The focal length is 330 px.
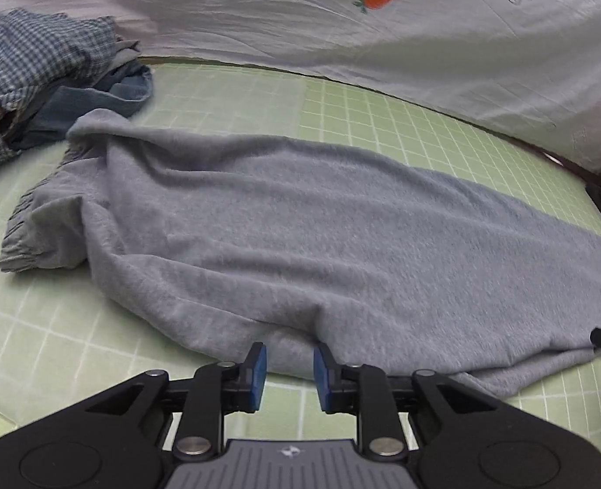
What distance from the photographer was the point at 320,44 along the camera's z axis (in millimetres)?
531

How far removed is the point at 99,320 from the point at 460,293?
0.301 m

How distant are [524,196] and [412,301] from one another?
1.181 feet

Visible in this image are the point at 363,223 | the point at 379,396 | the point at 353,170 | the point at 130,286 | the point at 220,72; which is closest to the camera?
the point at 379,396

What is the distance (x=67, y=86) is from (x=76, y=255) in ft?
0.824

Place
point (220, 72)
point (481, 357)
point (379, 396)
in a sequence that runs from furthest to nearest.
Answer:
point (220, 72)
point (481, 357)
point (379, 396)

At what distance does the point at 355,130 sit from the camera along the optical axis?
439 millimetres

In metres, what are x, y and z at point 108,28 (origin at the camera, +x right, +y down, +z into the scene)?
(-0.265, -0.317, 0.329)

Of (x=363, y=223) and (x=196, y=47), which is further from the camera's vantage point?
(x=196, y=47)

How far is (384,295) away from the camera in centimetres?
25.2

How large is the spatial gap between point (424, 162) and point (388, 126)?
93mm

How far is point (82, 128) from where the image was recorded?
9.84 inches

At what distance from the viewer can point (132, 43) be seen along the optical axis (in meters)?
0.442

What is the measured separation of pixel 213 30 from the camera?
1.716 feet

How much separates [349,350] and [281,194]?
0.531 ft

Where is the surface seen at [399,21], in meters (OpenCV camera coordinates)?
(0.185, -0.416, 0.481)

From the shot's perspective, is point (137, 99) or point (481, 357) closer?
point (481, 357)

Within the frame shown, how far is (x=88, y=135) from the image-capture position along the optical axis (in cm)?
26.2

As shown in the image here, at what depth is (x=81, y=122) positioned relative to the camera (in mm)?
251

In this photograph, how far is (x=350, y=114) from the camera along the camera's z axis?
1.557 ft

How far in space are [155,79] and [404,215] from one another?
0.463m

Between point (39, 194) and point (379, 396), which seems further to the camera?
point (39, 194)

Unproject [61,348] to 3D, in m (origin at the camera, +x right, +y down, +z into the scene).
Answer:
(-0.169, 0.070, 0.177)
